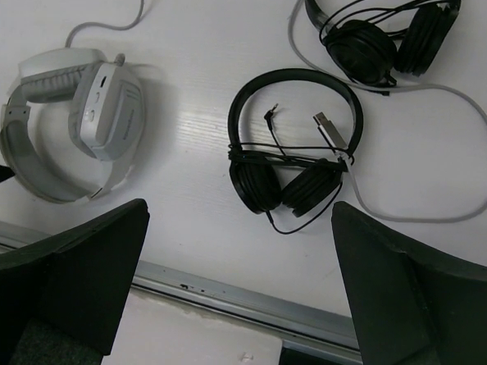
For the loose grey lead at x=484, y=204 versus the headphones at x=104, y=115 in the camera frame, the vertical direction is down.
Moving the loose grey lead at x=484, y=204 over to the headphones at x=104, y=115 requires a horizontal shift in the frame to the left.
